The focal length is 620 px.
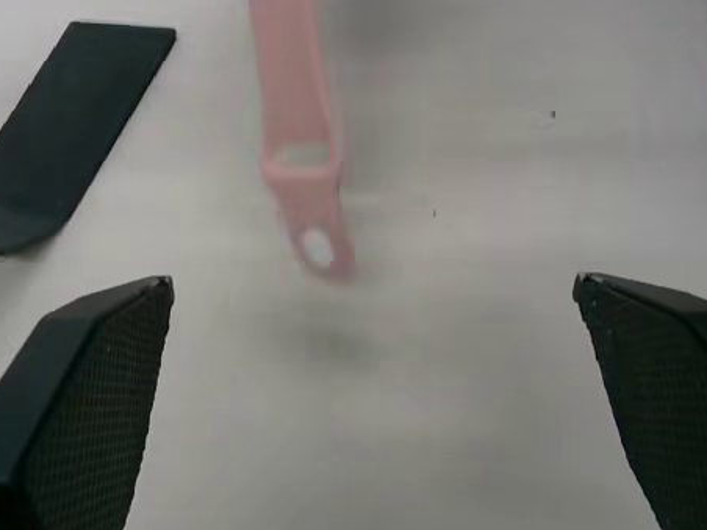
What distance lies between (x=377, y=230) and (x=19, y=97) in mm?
190

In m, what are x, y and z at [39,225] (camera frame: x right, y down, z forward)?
(-0.117, -0.015, 0.224)

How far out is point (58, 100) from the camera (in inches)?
10.25

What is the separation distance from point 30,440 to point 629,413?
7.8cm

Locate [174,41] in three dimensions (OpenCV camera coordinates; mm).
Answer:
(-80, -100, 266)

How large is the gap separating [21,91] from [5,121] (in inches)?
0.80

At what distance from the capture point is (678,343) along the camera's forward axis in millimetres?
77

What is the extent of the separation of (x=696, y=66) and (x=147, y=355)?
196mm

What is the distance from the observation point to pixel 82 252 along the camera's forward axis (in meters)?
0.22

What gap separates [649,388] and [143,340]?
71 millimetres

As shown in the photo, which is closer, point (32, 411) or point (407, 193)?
point (32, 411)

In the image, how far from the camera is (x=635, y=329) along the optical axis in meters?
0.09

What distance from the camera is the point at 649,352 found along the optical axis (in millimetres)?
84

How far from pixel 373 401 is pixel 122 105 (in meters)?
0.17

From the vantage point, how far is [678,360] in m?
0.08

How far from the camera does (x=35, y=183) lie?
0.781 ft

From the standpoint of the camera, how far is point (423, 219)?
193mm

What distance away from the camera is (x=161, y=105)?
251 mm

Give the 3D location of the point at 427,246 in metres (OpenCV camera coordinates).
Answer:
(0.022, -0.006, 0.188)
